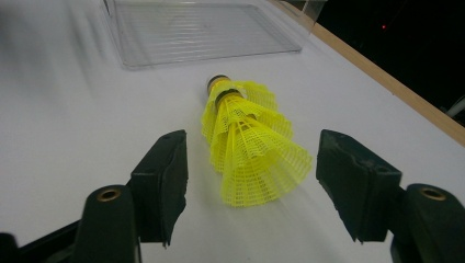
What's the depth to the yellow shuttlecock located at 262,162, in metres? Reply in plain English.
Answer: The depth of the yellow shuttlecock located at 262,162 is 0.195 metres.
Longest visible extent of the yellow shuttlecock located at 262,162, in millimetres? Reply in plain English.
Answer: The overall length of the yellow shuttlecock located at 262,162 works out to 99 millimetres.
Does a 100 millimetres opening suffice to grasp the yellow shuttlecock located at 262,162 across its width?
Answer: Yes
